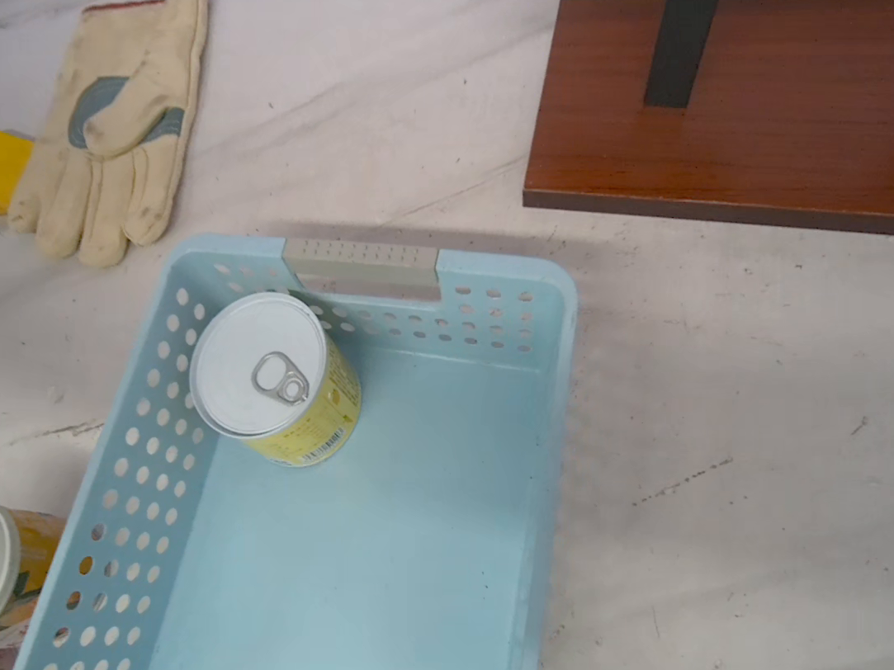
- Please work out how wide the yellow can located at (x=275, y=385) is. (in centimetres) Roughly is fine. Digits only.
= 9
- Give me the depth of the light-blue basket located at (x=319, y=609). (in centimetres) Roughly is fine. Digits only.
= 30
